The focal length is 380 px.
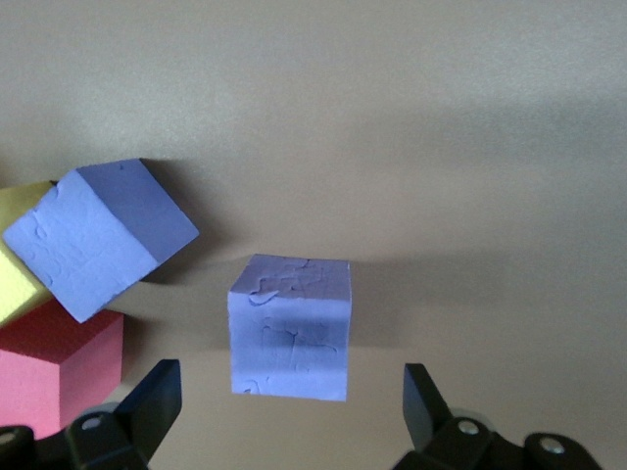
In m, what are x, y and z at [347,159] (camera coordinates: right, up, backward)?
(0.018, 0.047, -0.222)

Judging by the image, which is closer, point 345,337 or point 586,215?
point 345,337

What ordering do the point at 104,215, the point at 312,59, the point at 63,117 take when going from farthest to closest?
the point at 63,117 → the point at 312,59 → the point at 104,215

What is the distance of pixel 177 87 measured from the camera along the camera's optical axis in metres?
0.218

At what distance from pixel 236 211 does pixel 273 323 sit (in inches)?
3.17

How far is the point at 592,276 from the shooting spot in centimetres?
23.1

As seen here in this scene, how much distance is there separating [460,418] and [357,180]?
5.74 inches

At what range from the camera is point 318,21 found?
0.666ft

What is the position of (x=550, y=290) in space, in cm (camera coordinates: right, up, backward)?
(14.6, -3.2, -23.5)

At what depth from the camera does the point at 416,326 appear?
249 millimetres

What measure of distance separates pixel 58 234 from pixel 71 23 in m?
0.123

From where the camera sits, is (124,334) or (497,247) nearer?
(497,247)

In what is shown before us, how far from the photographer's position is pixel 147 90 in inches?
8.68

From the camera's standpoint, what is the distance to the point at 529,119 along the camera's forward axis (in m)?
0.209

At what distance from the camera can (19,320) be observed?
0.233m

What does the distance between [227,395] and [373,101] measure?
224 mm

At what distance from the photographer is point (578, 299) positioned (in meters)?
0.235

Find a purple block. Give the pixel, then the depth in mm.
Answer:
(289, 326), 191 mm
